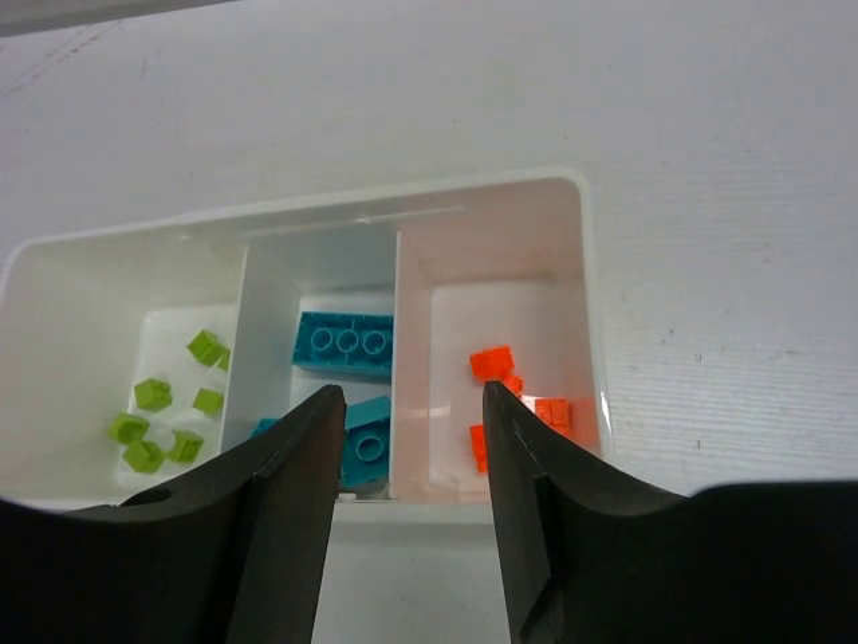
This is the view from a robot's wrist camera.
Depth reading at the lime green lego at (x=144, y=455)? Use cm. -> ~32.1 cm
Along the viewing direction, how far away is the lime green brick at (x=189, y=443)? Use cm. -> ~31.9 cm
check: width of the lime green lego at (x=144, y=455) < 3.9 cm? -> yes
